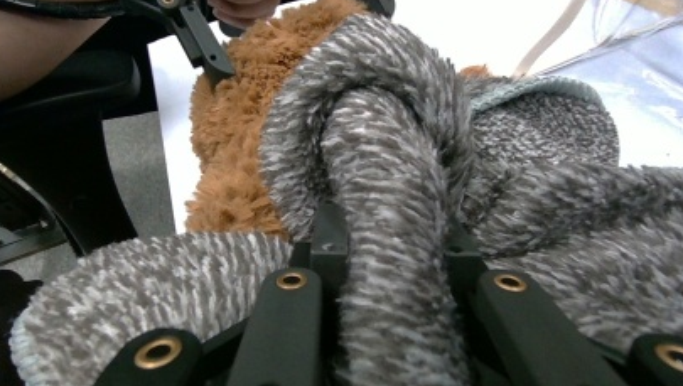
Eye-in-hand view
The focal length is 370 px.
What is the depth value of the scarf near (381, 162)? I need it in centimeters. Looking through the camera, the scarf near (381, 162) is about 8.1 cm away.
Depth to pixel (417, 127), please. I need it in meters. Measured from the camera, pixel (417, 127) is 0.087 m away.
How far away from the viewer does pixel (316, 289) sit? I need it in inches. From the lens, pixel (316, 289) is about 2.6 in away.
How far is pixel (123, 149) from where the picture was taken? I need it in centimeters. Pixel (123, 149) has a depth from the camera of 144.1 cm.
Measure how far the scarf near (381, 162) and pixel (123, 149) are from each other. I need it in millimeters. The distance separating the scarf near (381, 162) and pixel (123, 149) is roughly 1624 mm.
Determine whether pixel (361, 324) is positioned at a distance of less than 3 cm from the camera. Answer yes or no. No
